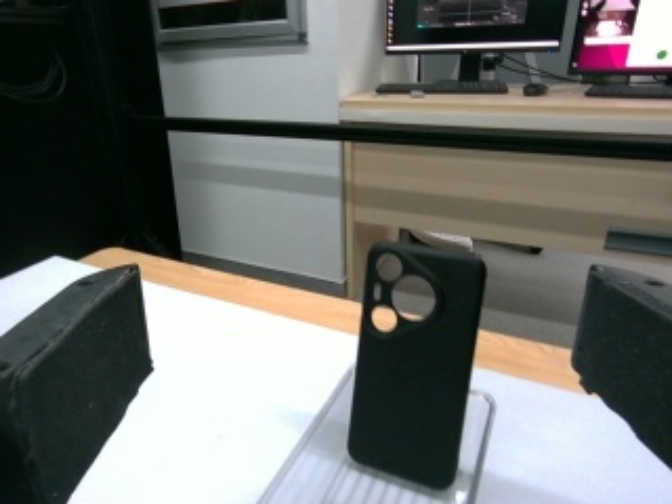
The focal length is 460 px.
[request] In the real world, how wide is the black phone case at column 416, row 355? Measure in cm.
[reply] About 7.3 centimeters
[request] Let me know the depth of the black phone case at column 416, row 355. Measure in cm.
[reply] About 29.9 centimeters
